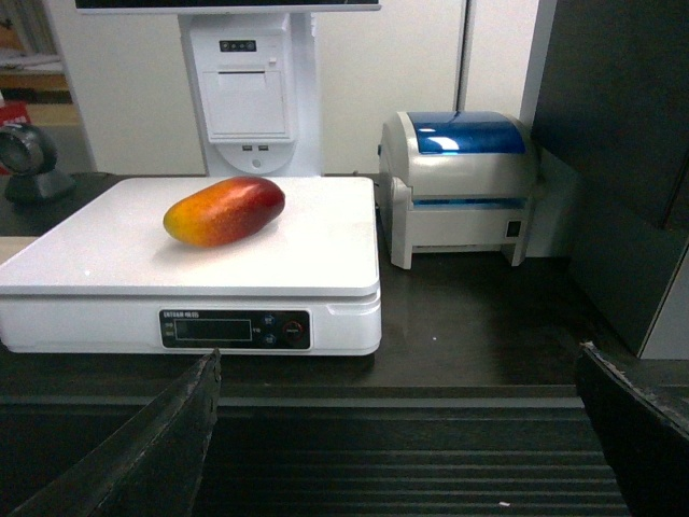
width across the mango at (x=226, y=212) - 5.6 centimetres.
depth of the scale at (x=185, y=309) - 37.1 centimetres.
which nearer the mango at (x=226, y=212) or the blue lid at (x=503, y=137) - The mango.
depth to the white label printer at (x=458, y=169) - 49.6 centimetres.
